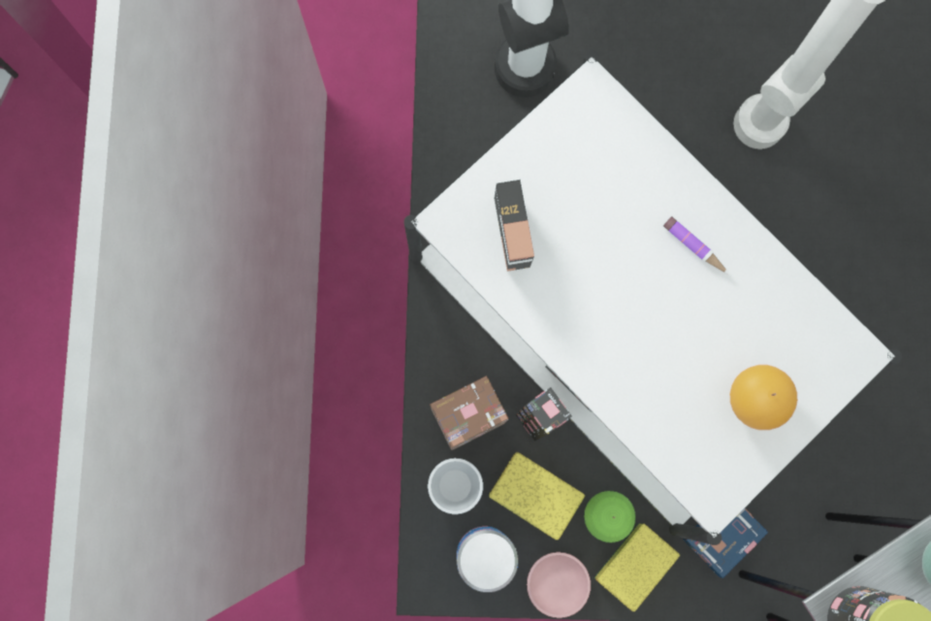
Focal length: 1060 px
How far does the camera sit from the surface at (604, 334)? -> 1.24 metres
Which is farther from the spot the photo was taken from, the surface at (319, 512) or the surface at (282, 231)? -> the surface at (319, 512)
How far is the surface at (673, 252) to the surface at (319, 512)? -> 1.30 metres
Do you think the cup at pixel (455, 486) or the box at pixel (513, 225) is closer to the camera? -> the box
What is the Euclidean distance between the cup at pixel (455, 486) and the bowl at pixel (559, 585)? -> 0.19 metres
